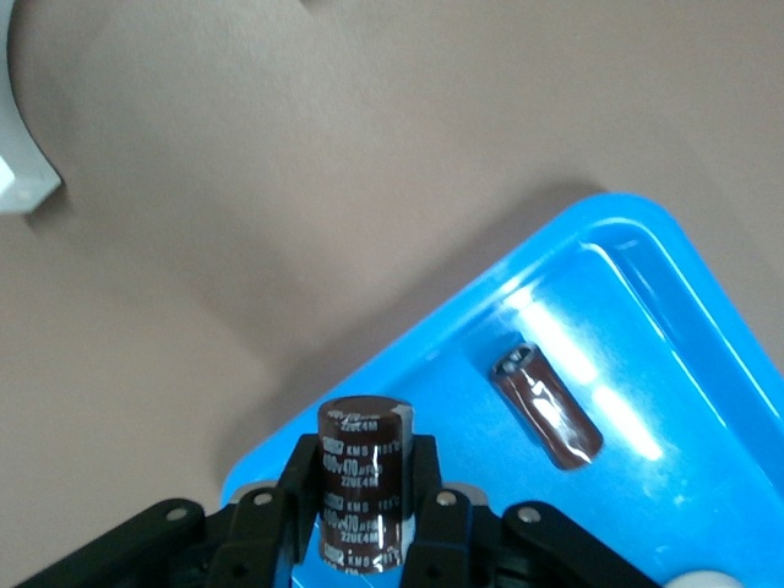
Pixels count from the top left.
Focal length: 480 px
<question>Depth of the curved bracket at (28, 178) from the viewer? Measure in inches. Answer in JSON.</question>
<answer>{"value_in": 8.6}</answer>
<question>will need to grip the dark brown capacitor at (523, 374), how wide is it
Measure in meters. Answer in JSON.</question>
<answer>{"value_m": 0.024}</answer>
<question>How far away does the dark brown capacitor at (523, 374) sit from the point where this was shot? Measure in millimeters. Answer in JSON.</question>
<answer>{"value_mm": 227}</answer>
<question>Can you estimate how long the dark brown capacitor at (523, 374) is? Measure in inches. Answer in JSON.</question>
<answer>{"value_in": 2.6}</answer>
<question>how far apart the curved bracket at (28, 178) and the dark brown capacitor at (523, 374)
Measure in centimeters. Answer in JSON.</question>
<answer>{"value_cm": 24.9}</answer>
